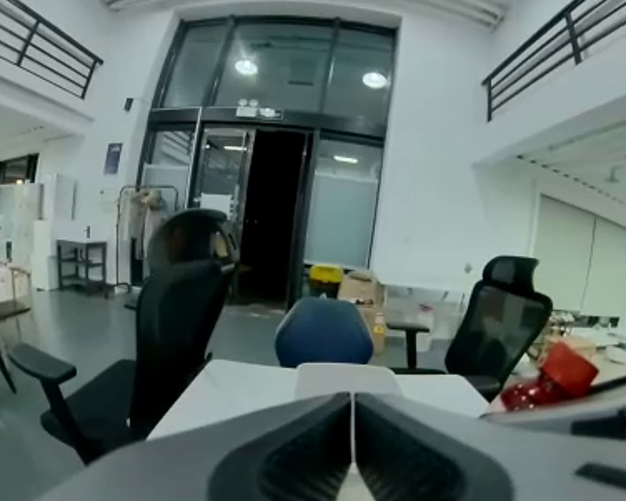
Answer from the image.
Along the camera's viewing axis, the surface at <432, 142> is 2.90 m out.
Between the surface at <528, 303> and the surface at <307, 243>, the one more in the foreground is the surface at <528, 303>.
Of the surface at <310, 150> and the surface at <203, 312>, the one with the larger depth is the surface at <310, 150>.
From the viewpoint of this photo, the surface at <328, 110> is 3.27 m away.
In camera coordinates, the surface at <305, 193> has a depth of 3.27 m.
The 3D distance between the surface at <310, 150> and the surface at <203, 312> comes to 2.93 m.
